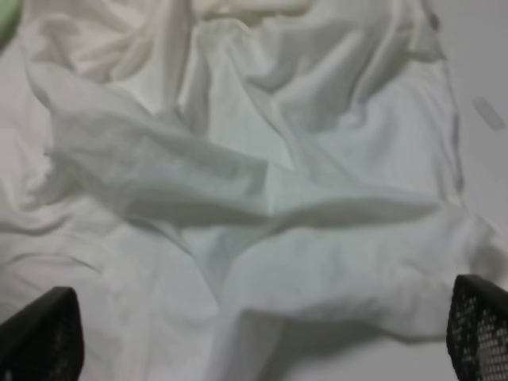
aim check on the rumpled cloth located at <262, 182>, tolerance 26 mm Nope.
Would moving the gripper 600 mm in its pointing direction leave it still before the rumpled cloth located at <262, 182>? Nope.
